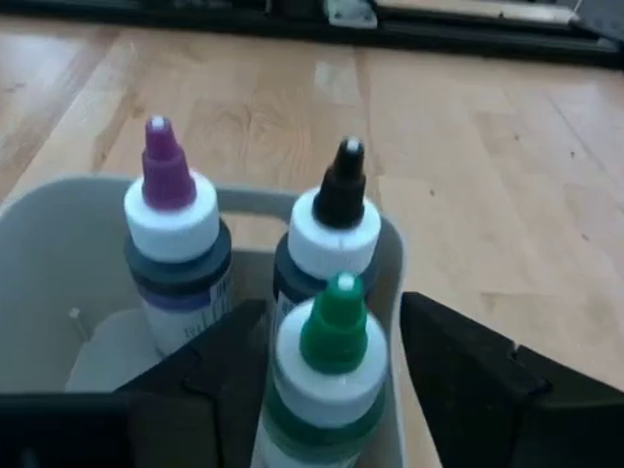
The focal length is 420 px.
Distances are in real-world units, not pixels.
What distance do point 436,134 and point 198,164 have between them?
0.189 m

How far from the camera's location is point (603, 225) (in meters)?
0.292

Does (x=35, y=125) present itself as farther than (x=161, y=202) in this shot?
Yes

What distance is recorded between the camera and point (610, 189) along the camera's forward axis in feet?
1.050

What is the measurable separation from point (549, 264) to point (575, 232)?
4.1 cm

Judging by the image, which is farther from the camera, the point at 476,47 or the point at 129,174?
the point at 476,47

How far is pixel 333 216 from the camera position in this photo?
0.118 metres

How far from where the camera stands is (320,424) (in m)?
0.098

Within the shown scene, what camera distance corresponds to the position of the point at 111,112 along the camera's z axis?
0.318 m

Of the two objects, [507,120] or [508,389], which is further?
[507,120]

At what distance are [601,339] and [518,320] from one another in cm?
4.4

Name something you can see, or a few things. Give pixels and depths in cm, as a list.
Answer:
- black-tipped bottle (332,234): 12.0 cm
- purple-tipped bottle (174,221): 11.7 cm
- green-tipped bottle (329,358): 9.0 cm

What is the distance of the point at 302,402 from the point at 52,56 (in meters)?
0.406

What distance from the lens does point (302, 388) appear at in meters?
0.094

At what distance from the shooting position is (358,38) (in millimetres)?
435

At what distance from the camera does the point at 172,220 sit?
0.384ft

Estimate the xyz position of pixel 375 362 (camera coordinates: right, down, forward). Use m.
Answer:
(0.014, 0.030, 0.098)

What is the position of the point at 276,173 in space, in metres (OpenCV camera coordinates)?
(-0.025, -0.041, 0.291)
